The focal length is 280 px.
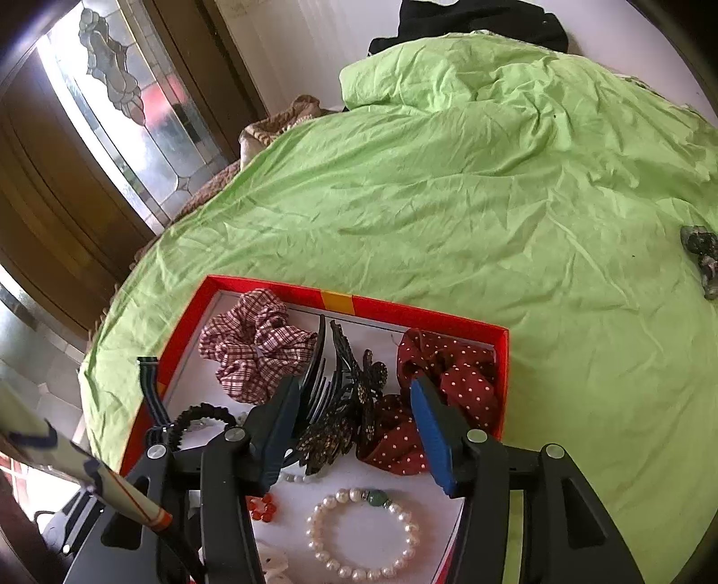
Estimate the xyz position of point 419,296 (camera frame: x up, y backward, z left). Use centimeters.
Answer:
(1.1, -21.8, -5.2)

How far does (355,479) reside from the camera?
14.9 centimetres

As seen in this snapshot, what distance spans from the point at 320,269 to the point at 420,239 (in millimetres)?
98

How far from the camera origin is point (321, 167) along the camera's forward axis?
34.3 centimetres

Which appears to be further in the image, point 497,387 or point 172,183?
point 172,183

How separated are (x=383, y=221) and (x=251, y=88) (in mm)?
919

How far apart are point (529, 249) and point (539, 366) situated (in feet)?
0.378

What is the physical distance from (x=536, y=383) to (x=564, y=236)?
16.0 centimetres

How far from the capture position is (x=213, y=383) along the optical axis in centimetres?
20.7

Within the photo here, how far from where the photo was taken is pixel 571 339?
16.5 cm

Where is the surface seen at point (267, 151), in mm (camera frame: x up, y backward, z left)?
(262, -386, 144)

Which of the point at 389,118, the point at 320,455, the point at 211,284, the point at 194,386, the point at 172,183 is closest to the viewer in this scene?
the point at 320,455

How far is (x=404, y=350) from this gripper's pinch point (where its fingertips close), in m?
0.047

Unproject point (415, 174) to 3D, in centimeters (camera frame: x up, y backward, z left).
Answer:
(16.2, -29.7, -7.4)

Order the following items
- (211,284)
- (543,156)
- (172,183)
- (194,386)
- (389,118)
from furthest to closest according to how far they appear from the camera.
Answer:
(172,183) > (389,118) > (543,156) > (211,284) > (194,386)

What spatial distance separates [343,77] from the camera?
1.341 ft

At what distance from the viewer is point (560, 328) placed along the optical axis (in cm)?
17.3

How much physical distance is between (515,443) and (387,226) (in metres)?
0.221

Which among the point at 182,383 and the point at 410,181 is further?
the point at 410,181

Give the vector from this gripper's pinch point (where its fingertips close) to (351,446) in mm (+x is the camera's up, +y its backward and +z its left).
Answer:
(-45, -21, 3)

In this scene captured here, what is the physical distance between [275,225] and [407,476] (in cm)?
29.5

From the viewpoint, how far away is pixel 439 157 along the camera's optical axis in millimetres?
289

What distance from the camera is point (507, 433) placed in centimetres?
14.9

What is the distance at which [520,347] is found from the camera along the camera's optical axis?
0.177 meters

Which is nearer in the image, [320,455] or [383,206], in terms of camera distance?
[320,455]

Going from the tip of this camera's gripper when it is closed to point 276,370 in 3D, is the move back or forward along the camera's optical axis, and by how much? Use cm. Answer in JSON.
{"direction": "forward", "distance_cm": 5.3}

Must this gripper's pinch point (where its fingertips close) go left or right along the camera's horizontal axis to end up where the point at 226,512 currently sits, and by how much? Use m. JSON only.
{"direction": "left", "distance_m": 0.032}
